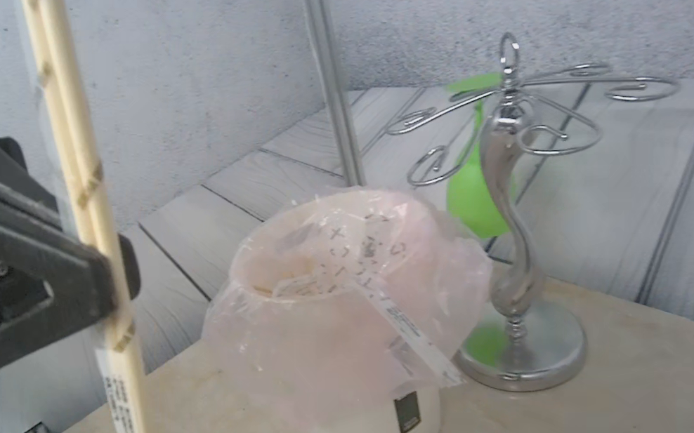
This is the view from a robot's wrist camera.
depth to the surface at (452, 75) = 30.7 inches
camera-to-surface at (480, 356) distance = 22.9 inches
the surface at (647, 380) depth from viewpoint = 21.2 inches
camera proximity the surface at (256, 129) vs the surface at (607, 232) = the surface at (607, 232)
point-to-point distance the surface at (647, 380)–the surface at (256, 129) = 24.6 inches
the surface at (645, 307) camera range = 24.8 inches
